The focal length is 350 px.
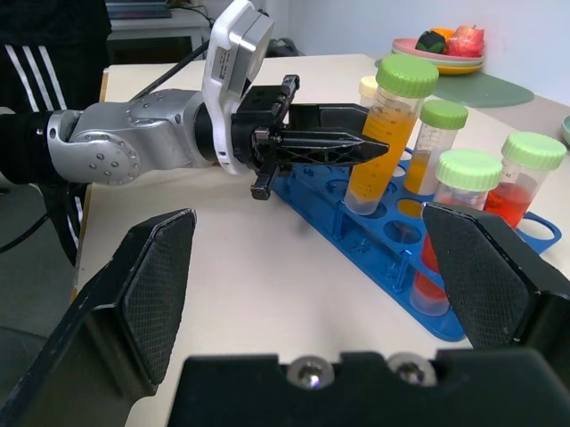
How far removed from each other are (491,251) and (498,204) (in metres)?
0.203

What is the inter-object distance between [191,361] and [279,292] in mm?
218

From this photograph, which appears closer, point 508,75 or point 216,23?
point 216,23

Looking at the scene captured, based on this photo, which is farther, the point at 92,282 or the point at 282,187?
the point at 282,187

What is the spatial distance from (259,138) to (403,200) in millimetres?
134

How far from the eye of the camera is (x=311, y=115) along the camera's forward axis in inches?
11.72

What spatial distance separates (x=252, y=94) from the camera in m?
0.270

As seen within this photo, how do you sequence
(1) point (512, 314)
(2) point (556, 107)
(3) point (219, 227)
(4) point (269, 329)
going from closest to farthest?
(1) point (512, 314)
(4) point (269, 329)
(3) point (219, 227)
(2) point (556, 107)

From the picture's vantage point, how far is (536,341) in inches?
2.47

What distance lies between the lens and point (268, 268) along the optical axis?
0.283 metres

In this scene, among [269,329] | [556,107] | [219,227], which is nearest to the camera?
[269,329]

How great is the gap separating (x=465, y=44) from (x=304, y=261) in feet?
2.256

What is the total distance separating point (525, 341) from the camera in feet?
0.210

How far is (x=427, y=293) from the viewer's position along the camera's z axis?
0.759ft

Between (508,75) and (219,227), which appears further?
(508,75)

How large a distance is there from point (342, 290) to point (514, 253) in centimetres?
20.7

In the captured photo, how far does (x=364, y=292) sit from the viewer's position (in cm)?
26.8

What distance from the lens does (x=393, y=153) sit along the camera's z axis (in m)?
0.245

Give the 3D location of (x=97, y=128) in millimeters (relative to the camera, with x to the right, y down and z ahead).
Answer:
(-143, -66, 270)

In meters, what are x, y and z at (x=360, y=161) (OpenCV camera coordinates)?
(0.052, -0.035, 0.236)

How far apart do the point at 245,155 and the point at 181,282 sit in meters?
0.182

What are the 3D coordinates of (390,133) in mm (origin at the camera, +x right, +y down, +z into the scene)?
(72, -53, 235)

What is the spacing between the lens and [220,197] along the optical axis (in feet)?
1.164
